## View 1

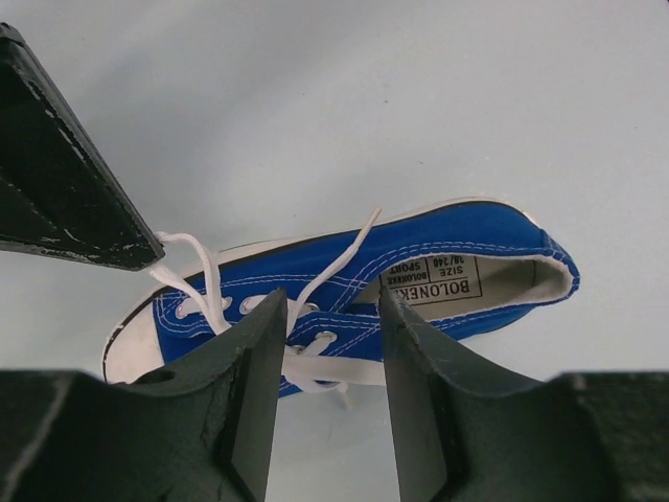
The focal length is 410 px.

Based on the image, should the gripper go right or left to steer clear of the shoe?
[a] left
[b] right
[a] left
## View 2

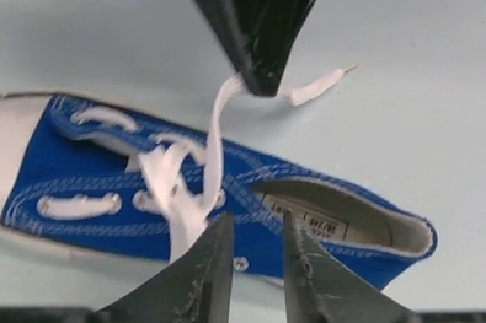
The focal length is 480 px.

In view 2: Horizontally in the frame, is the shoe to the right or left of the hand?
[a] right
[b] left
[b] left
